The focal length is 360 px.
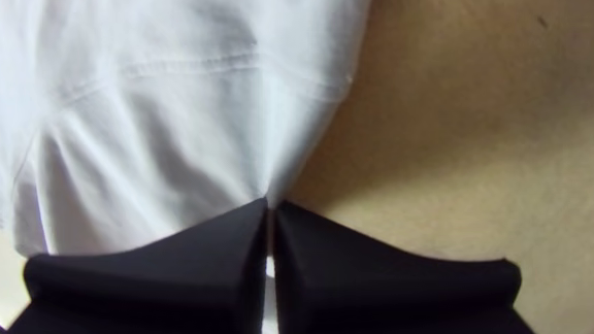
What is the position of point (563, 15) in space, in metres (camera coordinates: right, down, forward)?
(0.076, -0.038, 0.071)

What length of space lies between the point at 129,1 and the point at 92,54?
0.085ft

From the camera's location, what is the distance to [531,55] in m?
0.079

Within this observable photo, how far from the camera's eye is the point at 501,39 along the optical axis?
0.080 meters

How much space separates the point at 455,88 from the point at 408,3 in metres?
0.026

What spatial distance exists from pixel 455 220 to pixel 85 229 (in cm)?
15.5

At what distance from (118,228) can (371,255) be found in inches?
4.72

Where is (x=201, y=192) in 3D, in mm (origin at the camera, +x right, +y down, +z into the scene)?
(-32, 9, 117)

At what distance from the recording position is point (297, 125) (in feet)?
0.320

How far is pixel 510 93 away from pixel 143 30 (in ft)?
0.363

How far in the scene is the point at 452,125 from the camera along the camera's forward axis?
0.094m

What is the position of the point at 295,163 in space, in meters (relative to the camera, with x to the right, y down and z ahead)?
(0.000, -0.001, 0.104)

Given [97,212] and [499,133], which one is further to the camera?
[97,212]

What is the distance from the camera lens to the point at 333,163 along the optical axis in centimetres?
10.6

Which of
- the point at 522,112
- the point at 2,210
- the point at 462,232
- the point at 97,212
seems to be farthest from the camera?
the point at 2,210

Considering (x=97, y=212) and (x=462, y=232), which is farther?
(x=97, y=212)

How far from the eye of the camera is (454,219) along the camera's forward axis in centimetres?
10.7

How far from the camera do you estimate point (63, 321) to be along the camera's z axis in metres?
0.036

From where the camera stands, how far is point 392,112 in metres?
0.096

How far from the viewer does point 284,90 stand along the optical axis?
0.094 meters

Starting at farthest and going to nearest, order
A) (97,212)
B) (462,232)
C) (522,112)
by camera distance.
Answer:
(97,212)
(462,232)
(522,112)

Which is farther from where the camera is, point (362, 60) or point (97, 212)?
point (97, 212)

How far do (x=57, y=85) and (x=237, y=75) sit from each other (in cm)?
8.0
